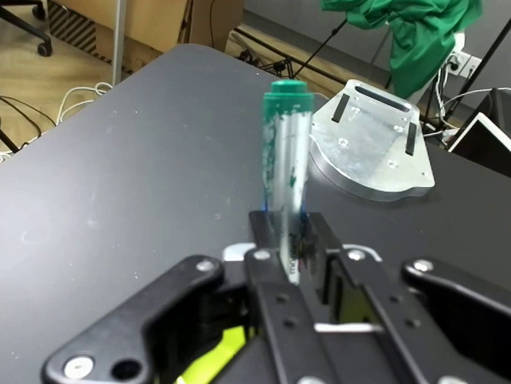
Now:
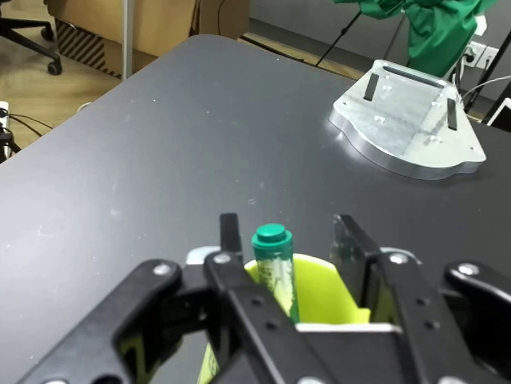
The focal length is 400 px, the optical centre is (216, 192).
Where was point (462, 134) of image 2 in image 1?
[417, 160]
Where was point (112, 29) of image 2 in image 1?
[104, 14]
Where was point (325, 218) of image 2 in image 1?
hidden
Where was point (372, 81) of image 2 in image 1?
[342, 102]
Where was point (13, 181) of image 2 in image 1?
[1, 188]
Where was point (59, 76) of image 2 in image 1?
[49, 57]
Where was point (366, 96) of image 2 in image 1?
[334, 118]
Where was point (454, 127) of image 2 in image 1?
[411, 152]
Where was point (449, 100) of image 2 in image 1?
[411, 124]
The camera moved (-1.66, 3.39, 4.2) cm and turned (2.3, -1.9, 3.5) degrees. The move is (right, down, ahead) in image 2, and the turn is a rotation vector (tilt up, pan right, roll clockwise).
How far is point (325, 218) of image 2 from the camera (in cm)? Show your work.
Same point in image 1: hidden, so can't triangulate
Estimated depth ≈ 38.4 cm
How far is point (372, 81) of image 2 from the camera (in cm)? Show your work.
Same point in image 1: (342, 102)
Lens distortion: small
With the camera's turn undone = (342, 102) rotated by (-2.3, 1.9, -3.5) degrees = (350, 110)
Shift in y = 110 − 81 = 29 px
Pixels from centre = 110 − 192 = -82 px
Depth = (focal length × move down − pixels from centre × move ahead) ÷ shift = (400 × 3.39 − (-82) × 4.2) ÷ 29 = (1356 − (-344.4)) ÷ 29 = 1700.4 ÷ 29 = 58.6 cm
